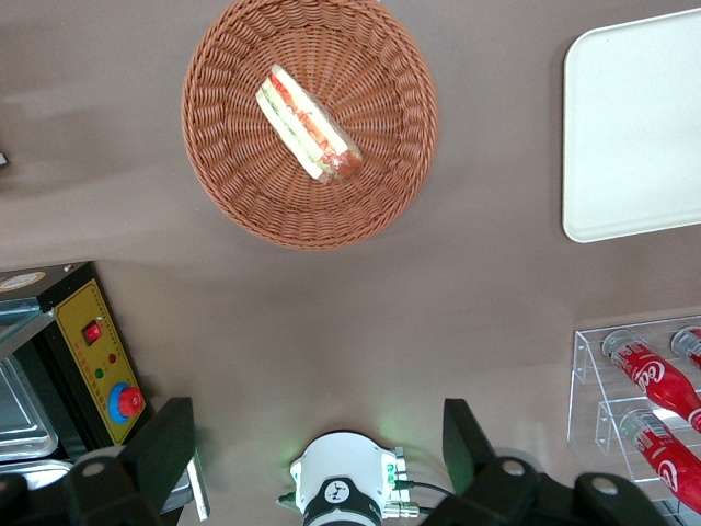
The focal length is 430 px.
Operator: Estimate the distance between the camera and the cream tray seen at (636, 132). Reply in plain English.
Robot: The range from the camera to the cream tray seen at (636, 132) is 540 millimetres.
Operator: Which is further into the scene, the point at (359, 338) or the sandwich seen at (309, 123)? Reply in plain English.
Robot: Depth comparison of the point at (359, 338) and the sandwich seen at (309, 123): the farther is the point at (359, 338).
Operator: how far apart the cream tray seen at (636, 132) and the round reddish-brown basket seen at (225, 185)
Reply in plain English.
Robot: The cream tray seen at (636, 132) and the round reddish-brown basket seen at (225, 185) are 527 millimetres apart.
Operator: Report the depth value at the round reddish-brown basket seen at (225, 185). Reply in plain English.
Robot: The camera sees the round reddish-brown basket seen at (225, 185) at a depth of 527 millimetres.
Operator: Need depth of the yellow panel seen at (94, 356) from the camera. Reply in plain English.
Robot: The distance between the lens and the yellow panel seen at (94, 356) is 581 millimetres.
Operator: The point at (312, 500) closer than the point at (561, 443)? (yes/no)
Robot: yes
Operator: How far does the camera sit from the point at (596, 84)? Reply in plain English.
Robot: The distance between the camera and the point at (596, 84) comes out to 517 millimetres.
